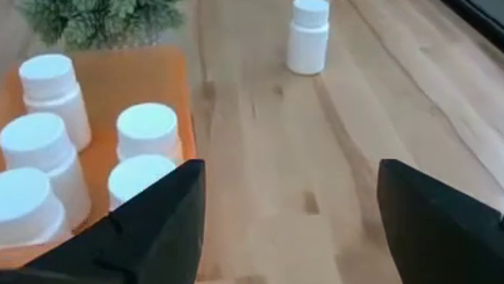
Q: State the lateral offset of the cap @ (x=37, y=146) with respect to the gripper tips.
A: 13.4 cm left or so.
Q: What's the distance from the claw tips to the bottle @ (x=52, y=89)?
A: 25.4 cm.
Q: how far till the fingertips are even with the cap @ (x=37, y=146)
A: 12.6 cm more.
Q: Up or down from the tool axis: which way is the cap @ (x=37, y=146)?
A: You'd move down.
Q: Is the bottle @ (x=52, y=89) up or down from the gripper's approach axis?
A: Go down.
